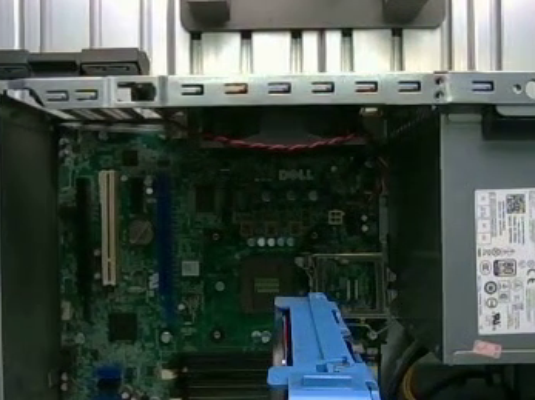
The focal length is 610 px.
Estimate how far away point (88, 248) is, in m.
0.459
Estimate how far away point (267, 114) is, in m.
0.322
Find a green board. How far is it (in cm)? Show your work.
Position in the image: (184, 233)
Endpoints: (62, 283), (386, 283)
Apparent size = 386 - 62 = 324 px
Real size ~ 24.2 cm
Depth = focal length * real size / apparent size = 610 * 24.2 / 324 = 45.6 cm
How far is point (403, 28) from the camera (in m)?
0.481
